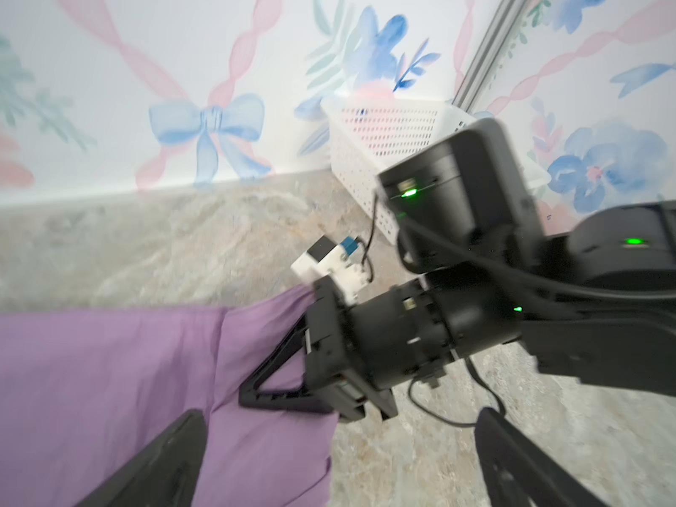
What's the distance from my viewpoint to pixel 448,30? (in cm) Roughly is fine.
48 cm
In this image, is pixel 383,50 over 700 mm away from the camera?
no
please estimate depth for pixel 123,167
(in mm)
359 mm
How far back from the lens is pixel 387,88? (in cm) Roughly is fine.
49 cm
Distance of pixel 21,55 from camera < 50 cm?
yes
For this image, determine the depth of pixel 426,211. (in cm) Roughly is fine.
16 cm
